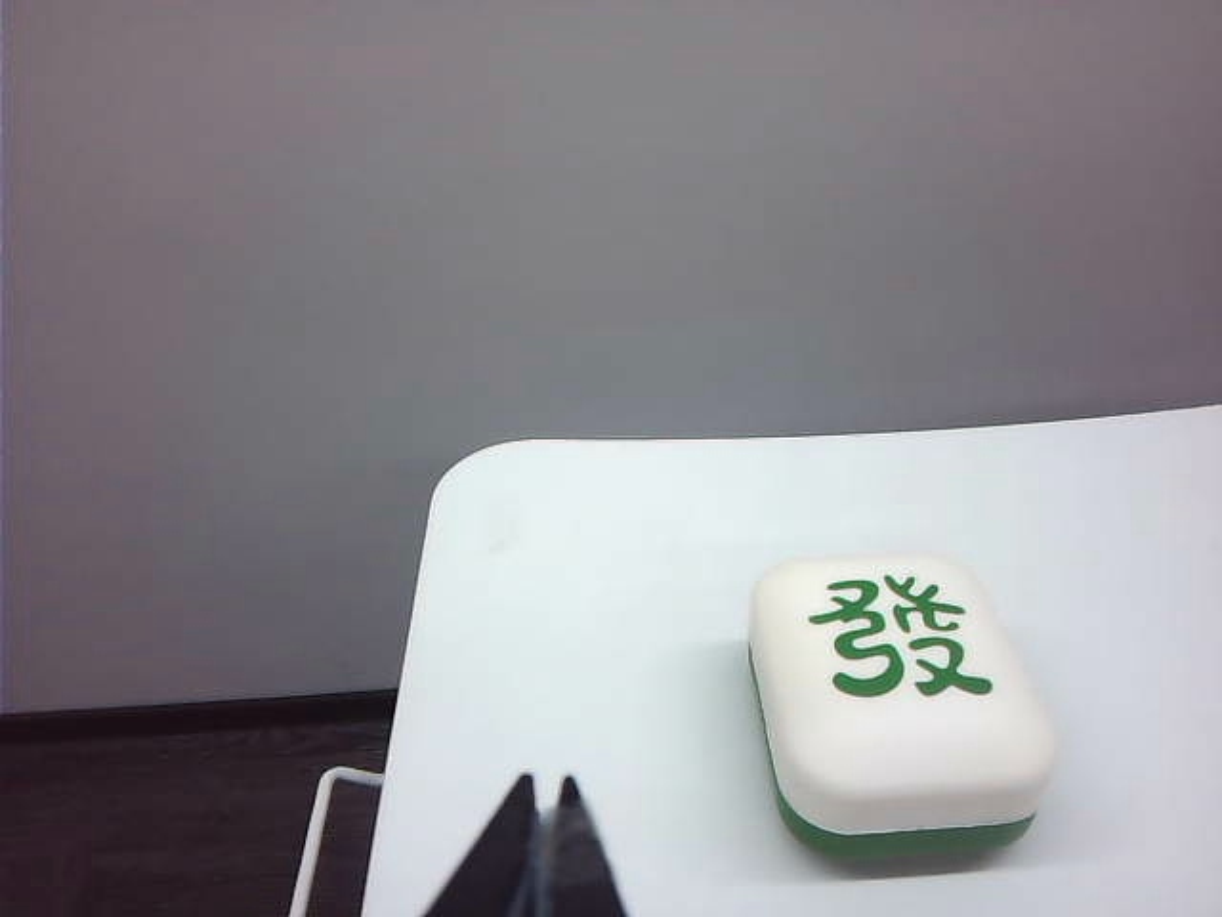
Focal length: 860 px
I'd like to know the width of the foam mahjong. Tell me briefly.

Roughly 84 millimeters.

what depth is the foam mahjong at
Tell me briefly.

I'd say 264 millimeters.

